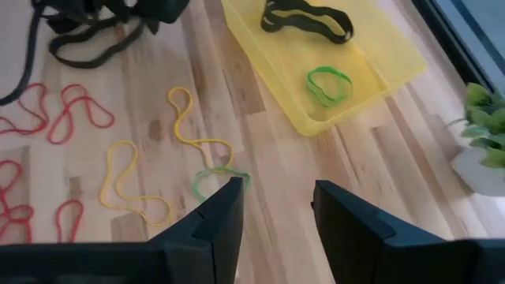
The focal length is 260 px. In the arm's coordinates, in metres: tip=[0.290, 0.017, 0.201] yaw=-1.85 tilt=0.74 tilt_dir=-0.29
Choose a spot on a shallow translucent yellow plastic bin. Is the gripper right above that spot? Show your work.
Shallow translucent yellow plastic bin: pixel (379, 58)
Spot straight below the gripper: (264, 225)
Error right in the picture ≈ 0.175 m
Error up in the picture ≈ 0.239 m
Picture right, in the arm's axes = (cos(yaw), sin(yaw)) = (cos(-1.85), sin(-1.85)) = (-0.276, -0.961)
Picture up, in the arm's axes = (-sin(yaw), cos(yaw)) = (0.961, -0.276)
Move = error right × picture right + error up × picture up = 0.175 × (-0.276, -0.961) + 0.239 × (0.961, -0.276) = (0.181, -0.234) m
Goal = tip + move = (0.290, 0.017) + (0.181, -0.234) = (0.471, -0.217) m
Distance to move = √(0.181² + (-0.234)²) = 0.296 m
Lined up (within 0.02 m)? 0.296 ≥ 0.02, so no
